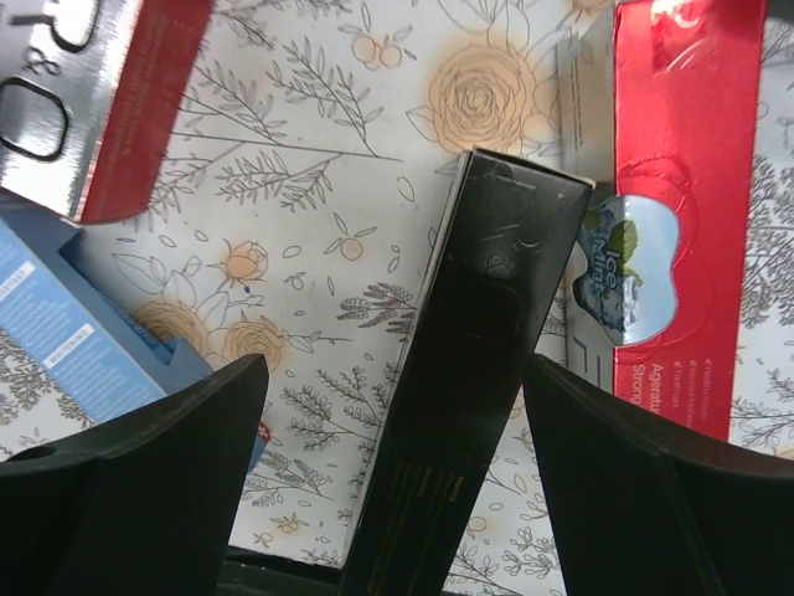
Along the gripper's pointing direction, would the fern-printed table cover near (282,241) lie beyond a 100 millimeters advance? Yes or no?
No
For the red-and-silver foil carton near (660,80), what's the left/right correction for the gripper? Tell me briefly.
From here, 76 millimeters right.
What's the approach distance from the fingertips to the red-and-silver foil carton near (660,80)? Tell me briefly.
Roughly 56 millimeters ahead of the tips.
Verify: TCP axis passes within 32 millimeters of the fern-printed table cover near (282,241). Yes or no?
No
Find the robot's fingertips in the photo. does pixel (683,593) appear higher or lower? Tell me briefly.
Pixel (683,593) is lower in the photo.
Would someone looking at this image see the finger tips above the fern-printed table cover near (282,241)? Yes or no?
No.
